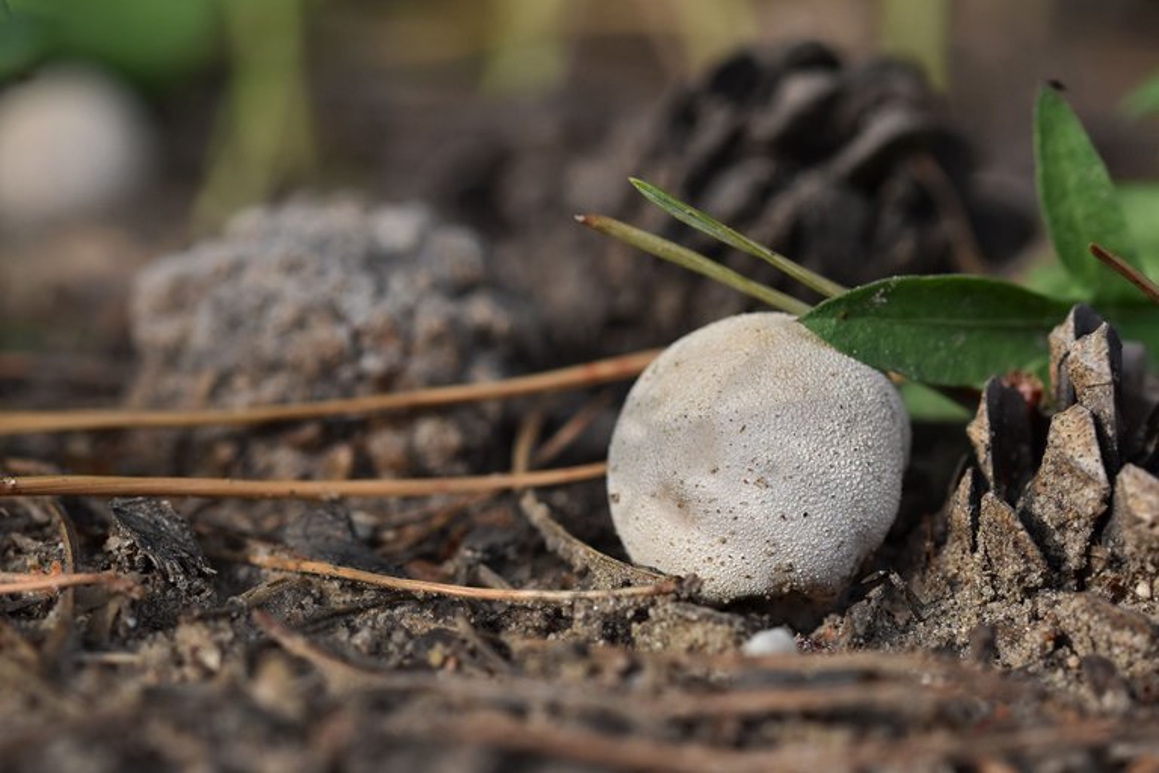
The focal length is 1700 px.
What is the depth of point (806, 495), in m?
0.116
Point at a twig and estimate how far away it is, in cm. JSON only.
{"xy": [456, 591], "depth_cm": 11.9}
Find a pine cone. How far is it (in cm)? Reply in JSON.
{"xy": [776, 187], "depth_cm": 16.3}
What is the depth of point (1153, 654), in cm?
10.8
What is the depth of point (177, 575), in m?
0.118
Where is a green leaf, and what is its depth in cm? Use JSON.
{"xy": [940, 326], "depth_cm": 12.4}
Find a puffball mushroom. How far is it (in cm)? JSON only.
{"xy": [756, 461], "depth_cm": 11.6}
